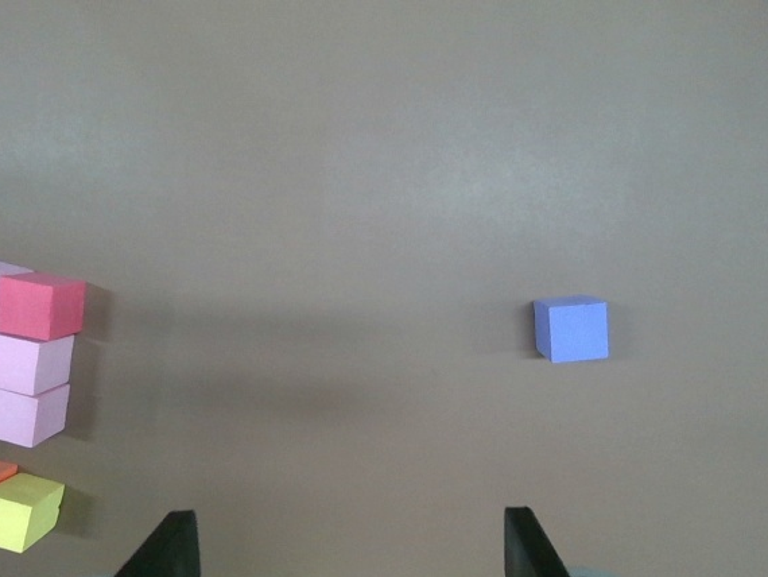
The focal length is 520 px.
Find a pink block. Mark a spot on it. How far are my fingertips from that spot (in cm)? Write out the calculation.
Where the fingertips would meet: pixel (352, 515), depth ≈ 16.4 cm
Pink block: pixel (26, 367), depth ≈ 55.8 cm
Ahead = object depth − fingertip depth = 55.8 − 16.4 = 39.4 cm
Right of the fingertips ≈ -37.9 cm
Down from the fingertips ≈ -1.5 cm
Distance = √(ahead² + right² + down²) = √(39.4² + (-37.9)² + (-1.5)²) = 54.7 cm
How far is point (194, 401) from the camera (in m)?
0.622
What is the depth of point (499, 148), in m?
0.566
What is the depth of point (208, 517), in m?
0.645
